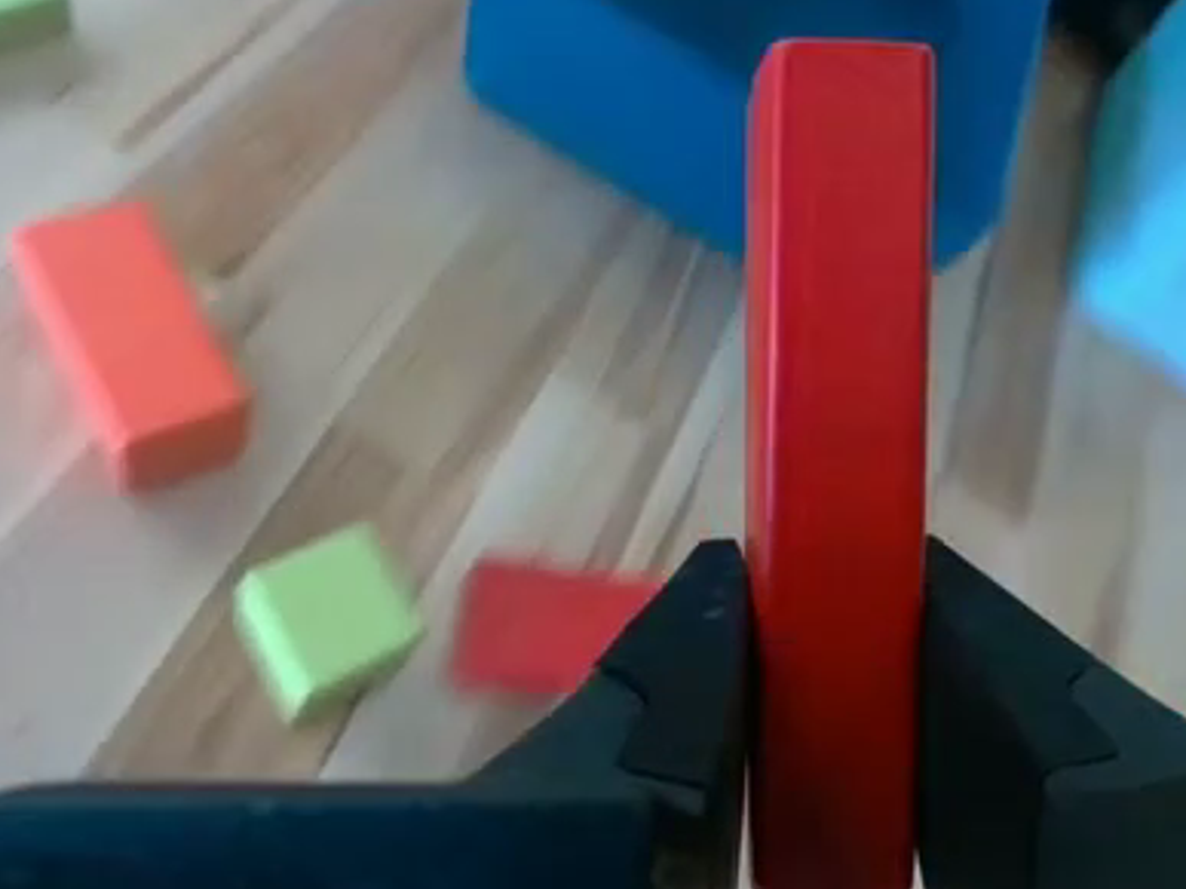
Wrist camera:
Q: Longest visible extent of the orange block at x=142, y=360?
A: Approximately 0.065m
Q: When you look at this picture and think about how far things are from the camera, which would you say is nearer, the orange block at x=142, y=360 or the red block at x=841, y=105?
A: The red block
